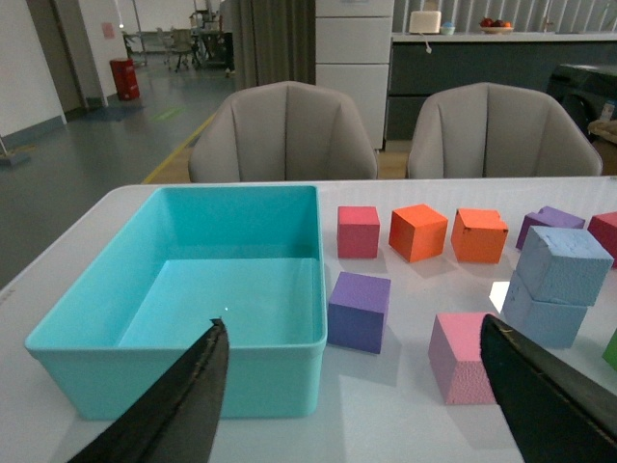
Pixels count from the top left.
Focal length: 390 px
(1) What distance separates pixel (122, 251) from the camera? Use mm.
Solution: Roughly 449 mm.
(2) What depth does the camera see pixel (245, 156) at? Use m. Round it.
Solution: Roughly 1.04 m.
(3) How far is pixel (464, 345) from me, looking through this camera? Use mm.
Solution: Roughly 341 mm.
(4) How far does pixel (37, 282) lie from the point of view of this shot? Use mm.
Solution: Roughly 545 mm.
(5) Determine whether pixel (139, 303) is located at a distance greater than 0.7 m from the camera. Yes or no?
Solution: No.
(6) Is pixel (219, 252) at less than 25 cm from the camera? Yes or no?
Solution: No.
